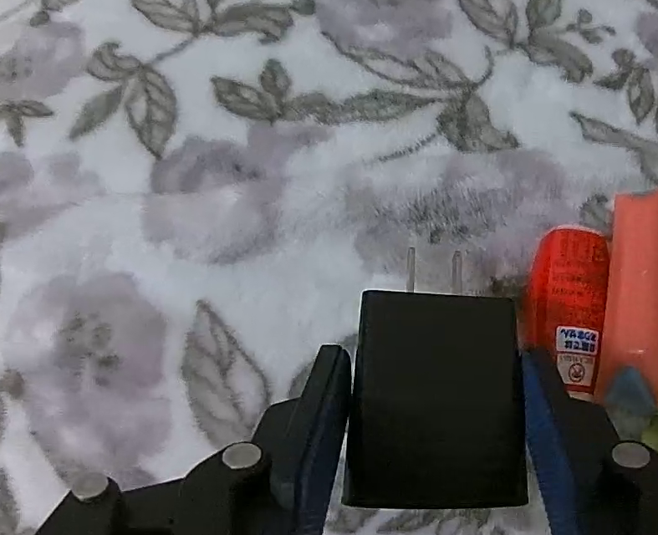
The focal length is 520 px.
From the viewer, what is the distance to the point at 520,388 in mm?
108

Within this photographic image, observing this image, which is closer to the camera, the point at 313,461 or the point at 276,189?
the point at 313,461

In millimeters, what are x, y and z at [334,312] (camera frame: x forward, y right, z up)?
(162, 2, -14)

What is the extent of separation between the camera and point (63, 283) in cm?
16.4

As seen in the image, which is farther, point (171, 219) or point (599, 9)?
point (599, 9)

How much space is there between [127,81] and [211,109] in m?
0.042

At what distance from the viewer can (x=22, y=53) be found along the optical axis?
0.650 ft

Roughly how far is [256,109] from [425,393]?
12.4 centimetres

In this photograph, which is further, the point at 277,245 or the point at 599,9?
the point at 599,9

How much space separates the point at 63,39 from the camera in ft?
0.653

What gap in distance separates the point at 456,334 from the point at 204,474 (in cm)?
6.4

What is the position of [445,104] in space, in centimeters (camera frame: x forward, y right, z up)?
(18.4, 4.3, 6.2)

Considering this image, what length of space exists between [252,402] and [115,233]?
7.4 centimetres

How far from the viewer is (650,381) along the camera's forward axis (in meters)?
0.119

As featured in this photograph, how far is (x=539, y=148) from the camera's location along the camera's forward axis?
16.3 centimetres

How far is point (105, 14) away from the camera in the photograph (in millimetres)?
203

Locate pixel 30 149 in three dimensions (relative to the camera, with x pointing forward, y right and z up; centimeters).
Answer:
(18.1, -12.4, 4.4)

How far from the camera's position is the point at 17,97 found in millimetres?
189

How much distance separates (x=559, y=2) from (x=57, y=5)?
0.811 feet

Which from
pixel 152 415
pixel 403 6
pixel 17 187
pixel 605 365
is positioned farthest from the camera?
pixel 403 6

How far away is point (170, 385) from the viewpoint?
0.155 m

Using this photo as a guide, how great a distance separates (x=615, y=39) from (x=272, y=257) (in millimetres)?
183

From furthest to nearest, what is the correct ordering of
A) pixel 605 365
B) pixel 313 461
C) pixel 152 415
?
pixel 152 415 → pixel 605 365 → pixel 313 461
